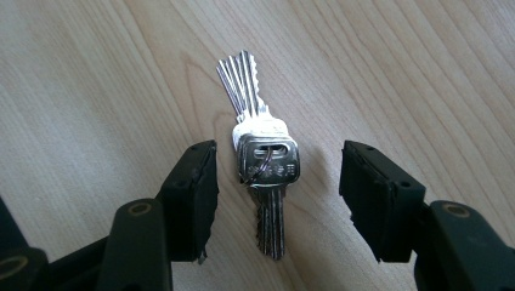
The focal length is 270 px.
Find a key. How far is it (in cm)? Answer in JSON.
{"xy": [265, 147], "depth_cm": 10.9}
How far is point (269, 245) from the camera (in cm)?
11.5
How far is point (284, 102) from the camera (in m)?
0.123
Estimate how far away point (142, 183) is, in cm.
11.7
